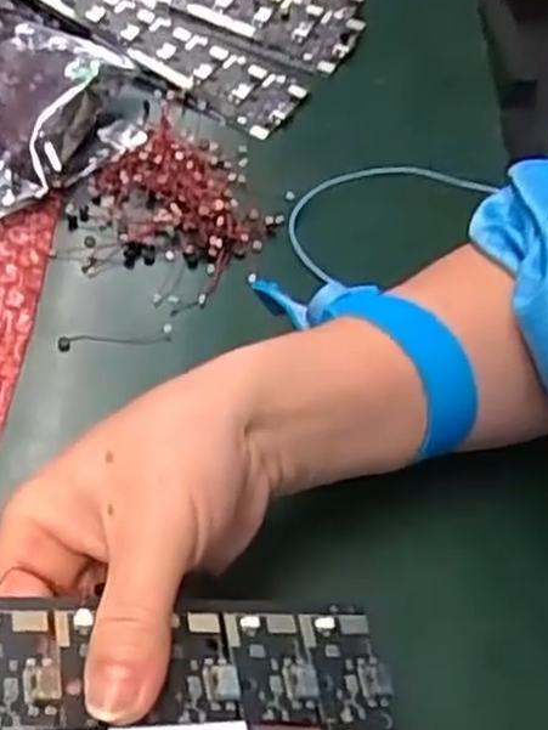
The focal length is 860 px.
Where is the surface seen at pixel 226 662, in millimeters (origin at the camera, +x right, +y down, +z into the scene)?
(-12, 74, 211)

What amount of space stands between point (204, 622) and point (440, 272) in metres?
0.148

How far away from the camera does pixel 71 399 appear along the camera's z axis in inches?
12.48

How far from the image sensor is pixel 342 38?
44.1cm

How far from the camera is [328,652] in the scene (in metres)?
0.228

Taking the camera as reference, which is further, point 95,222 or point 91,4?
point 91,4

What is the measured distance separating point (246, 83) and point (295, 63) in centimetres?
3.2

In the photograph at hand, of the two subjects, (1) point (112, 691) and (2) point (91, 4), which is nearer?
(1) point (112, 691)

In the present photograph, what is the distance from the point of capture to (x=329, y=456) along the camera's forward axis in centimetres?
25.7

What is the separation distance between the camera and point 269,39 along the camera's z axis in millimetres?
440

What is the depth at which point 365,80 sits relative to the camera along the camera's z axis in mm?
432

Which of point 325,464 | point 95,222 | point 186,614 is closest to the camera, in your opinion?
point 186,614

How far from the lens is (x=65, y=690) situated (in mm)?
186

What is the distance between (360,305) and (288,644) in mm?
107

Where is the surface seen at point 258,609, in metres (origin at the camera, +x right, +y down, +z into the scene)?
(-0.005, 0.064, 0.225)

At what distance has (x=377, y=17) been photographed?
1.485 feet

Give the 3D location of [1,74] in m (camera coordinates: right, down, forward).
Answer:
(-0.124, -0.132, 0.388)

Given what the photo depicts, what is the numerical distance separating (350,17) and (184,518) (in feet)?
1.084

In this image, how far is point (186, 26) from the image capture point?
436 millimetres

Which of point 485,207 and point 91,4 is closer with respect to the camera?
point 485,207

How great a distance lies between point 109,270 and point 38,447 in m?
0.088

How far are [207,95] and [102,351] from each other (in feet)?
0.503

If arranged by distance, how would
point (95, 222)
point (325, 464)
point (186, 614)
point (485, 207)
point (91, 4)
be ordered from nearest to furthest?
point (186, 614), point (325, 464), point (485, 207), point (95, 222), point (91, 4)
